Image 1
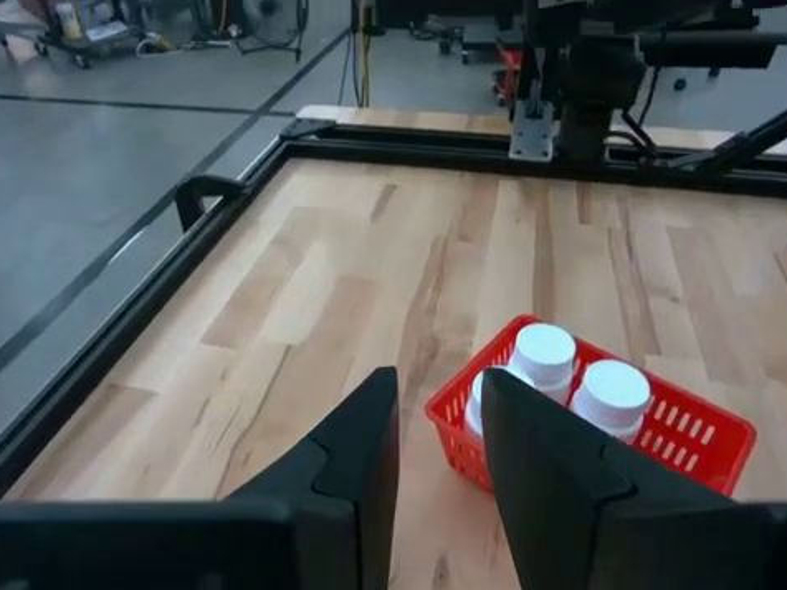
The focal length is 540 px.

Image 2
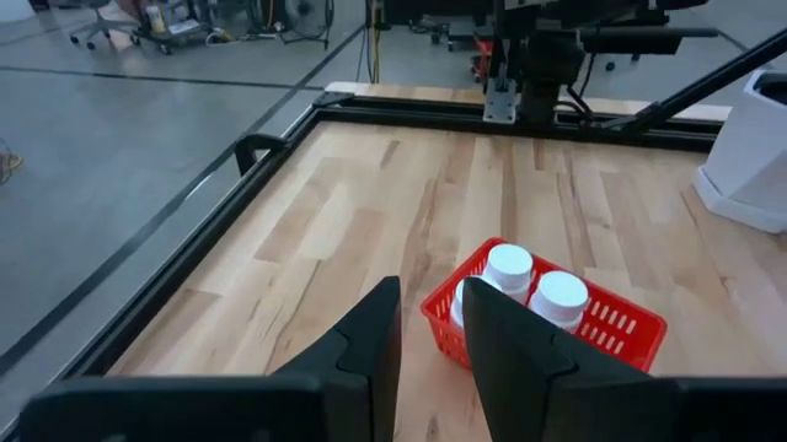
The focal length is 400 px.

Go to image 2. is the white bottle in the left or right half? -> right
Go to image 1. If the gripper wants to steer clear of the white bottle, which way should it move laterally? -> left
